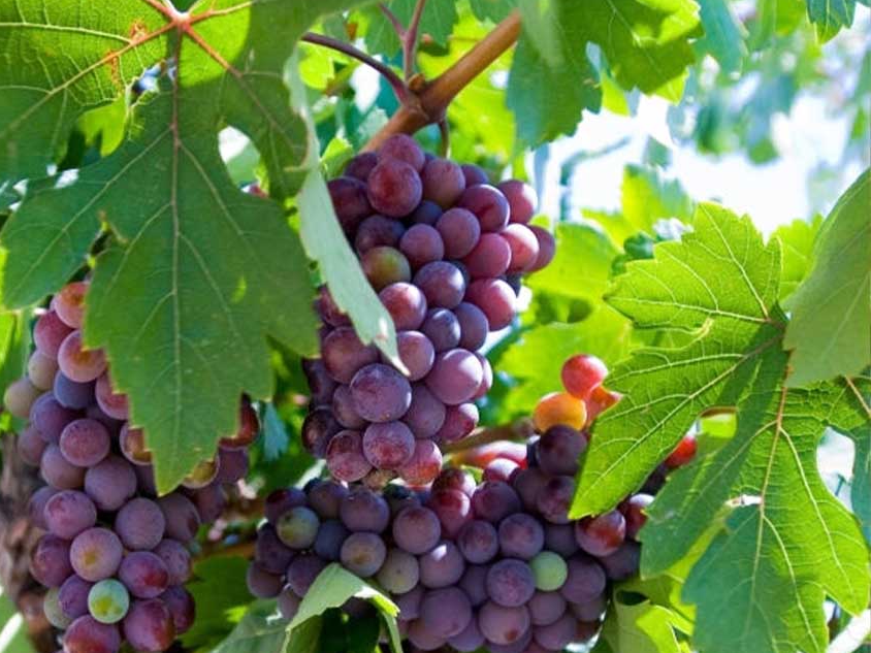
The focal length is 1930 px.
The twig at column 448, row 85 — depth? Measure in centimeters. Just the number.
61.8
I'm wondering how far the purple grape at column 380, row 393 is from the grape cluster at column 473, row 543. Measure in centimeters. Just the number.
7.9
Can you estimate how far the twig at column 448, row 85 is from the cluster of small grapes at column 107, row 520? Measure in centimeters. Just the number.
17.7
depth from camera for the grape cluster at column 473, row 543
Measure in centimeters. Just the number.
61.5
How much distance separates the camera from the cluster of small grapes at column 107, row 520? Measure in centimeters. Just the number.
59.3
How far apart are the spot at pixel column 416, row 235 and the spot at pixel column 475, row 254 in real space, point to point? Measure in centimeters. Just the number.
2.4
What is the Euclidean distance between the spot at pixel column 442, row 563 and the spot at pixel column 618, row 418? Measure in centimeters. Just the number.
7.2
